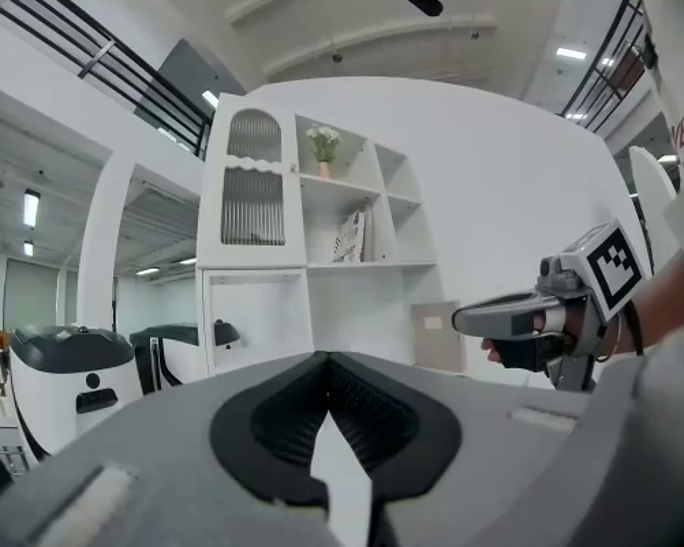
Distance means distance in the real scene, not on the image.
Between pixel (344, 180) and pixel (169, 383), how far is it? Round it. About 59 inches.
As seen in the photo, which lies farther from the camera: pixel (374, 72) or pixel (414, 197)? Probably pixel (374, 72).
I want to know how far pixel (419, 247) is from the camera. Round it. It's roughly 41 inches from the lens.
